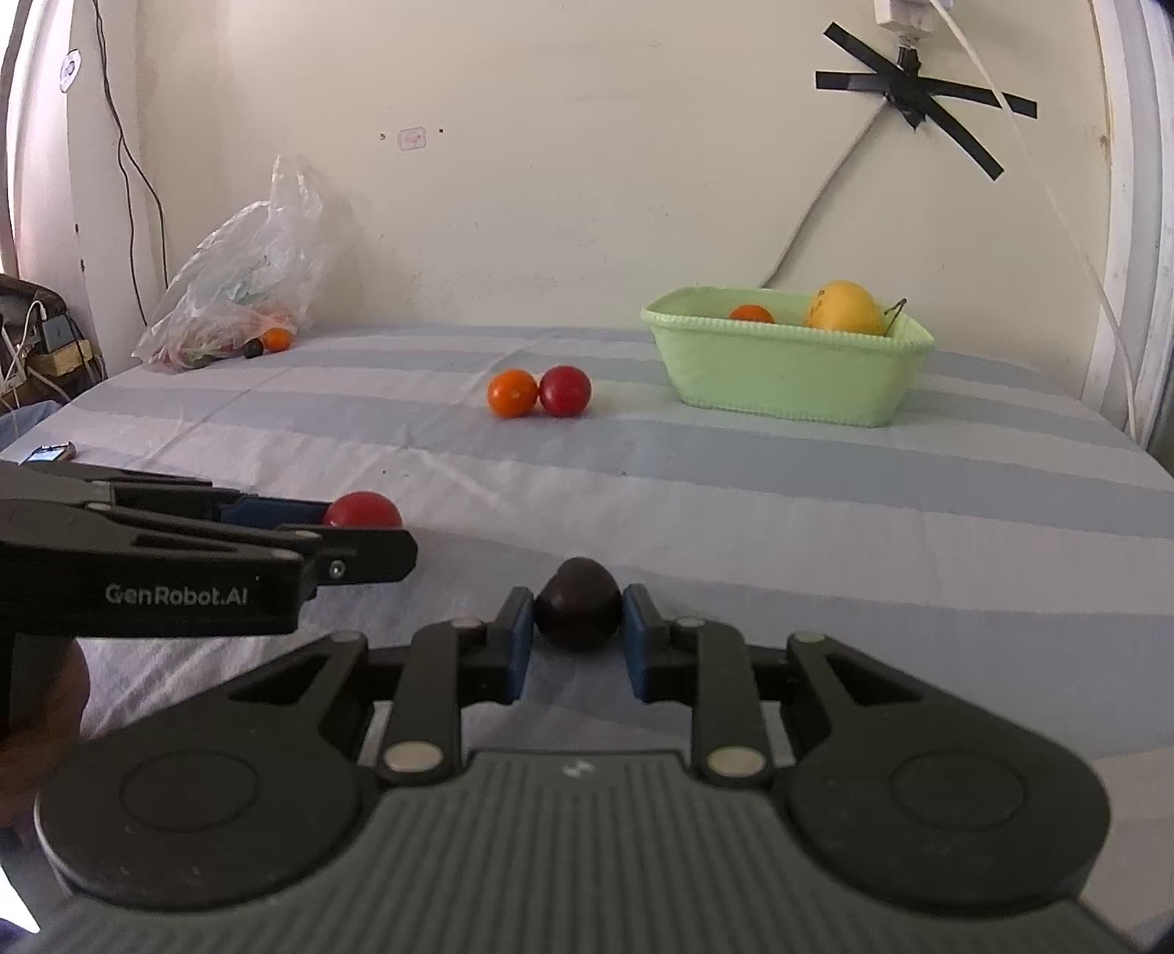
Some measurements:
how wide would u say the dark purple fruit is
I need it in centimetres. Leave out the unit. 2.3
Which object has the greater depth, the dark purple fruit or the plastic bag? plastic bag
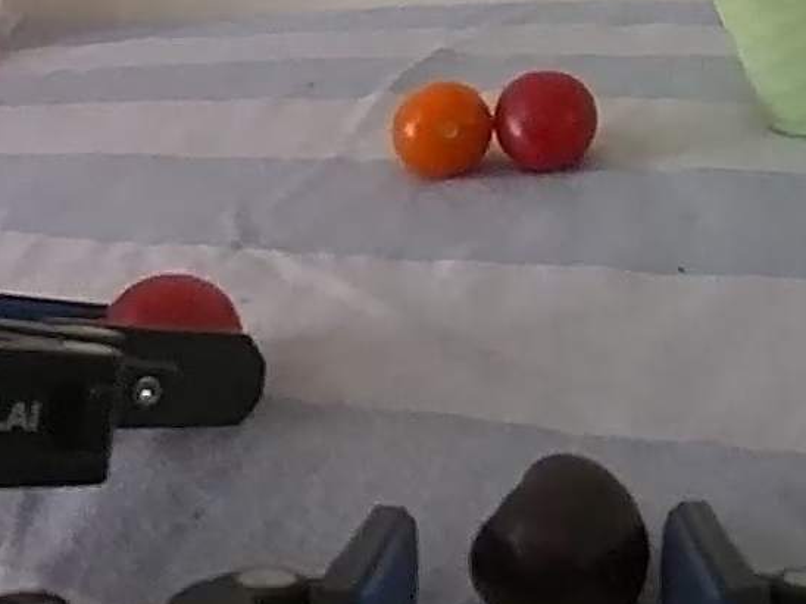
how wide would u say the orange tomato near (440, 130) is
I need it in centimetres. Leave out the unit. 2.8
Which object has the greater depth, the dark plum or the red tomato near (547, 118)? red tomato
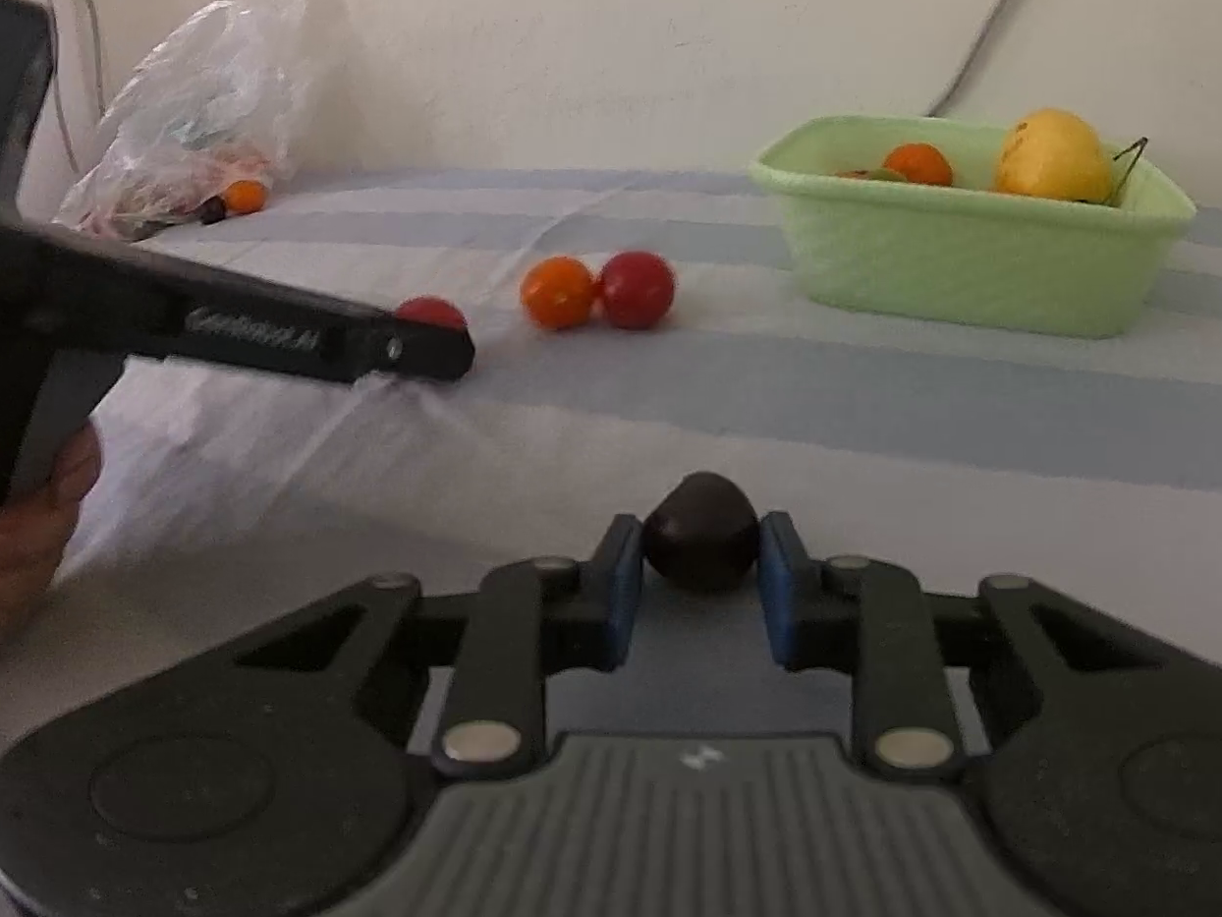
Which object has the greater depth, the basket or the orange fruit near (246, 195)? orange fruit
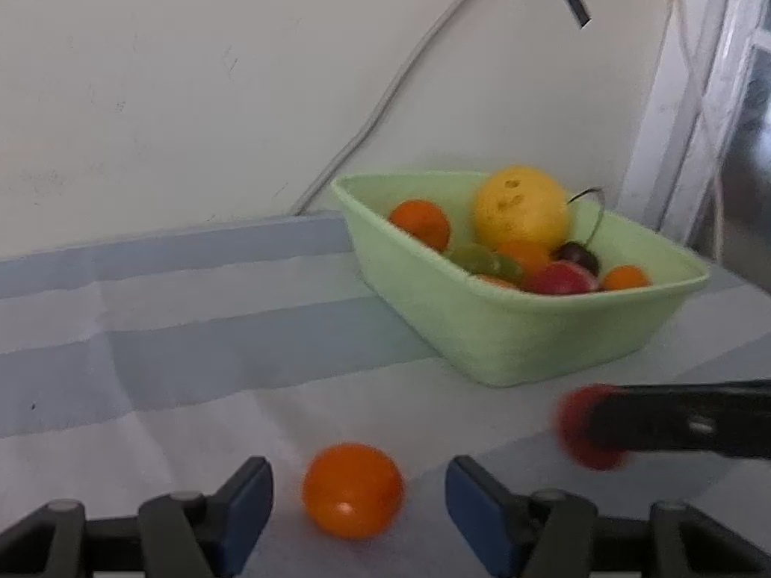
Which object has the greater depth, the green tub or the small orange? green tub
